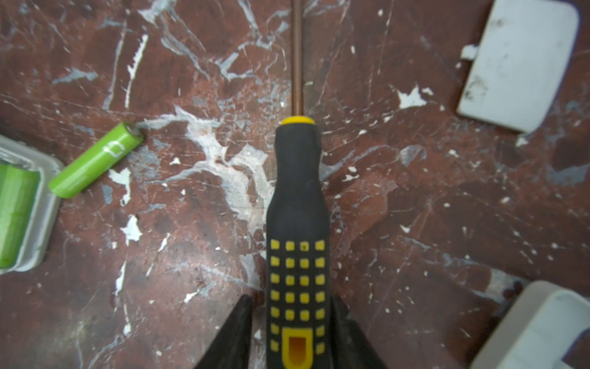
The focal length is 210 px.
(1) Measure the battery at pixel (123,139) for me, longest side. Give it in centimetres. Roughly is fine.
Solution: 4 centimetres
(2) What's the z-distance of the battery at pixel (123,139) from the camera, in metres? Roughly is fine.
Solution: 0.09 metres
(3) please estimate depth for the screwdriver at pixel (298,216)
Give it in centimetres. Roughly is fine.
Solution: 7 centimetres
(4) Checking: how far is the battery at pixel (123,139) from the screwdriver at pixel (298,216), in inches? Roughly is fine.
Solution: 3 inches
